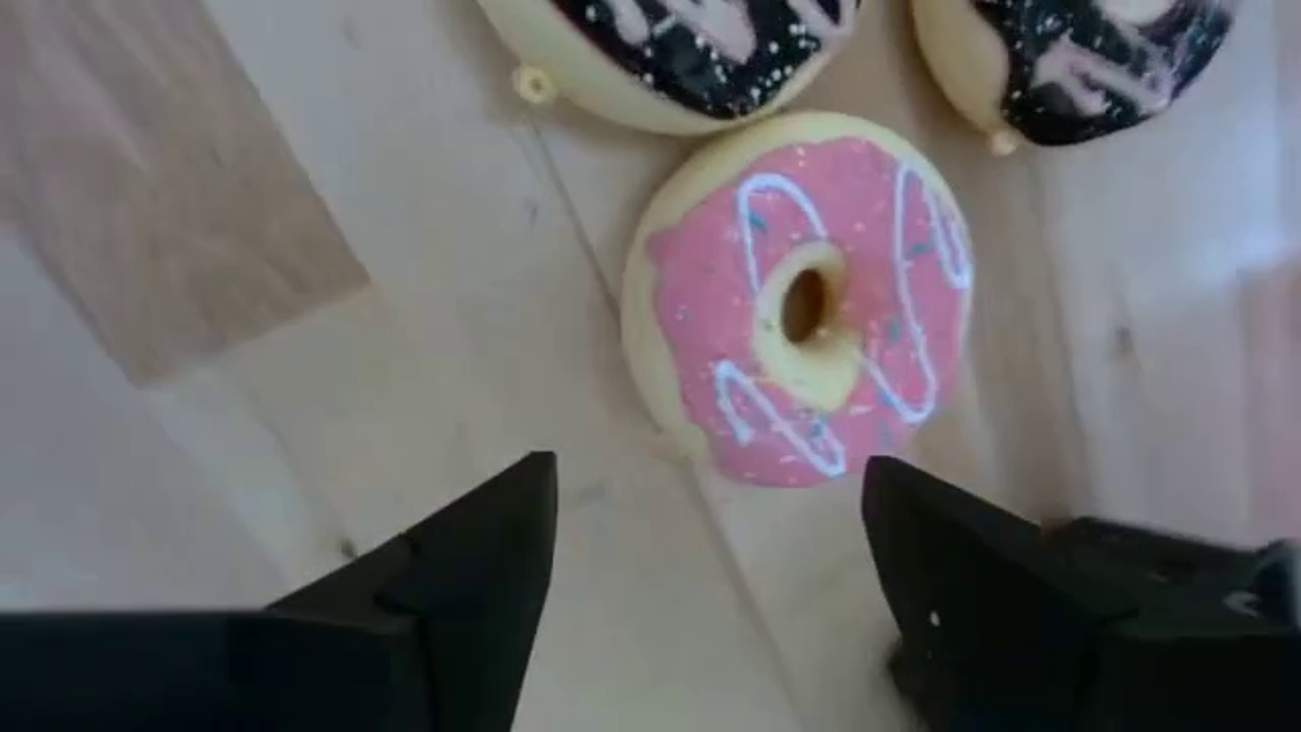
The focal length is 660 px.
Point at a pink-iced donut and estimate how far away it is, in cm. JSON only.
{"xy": [797, 275], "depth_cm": 14.6}
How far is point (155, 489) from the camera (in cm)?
12.9
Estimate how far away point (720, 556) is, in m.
0.18
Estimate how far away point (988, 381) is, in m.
0.20
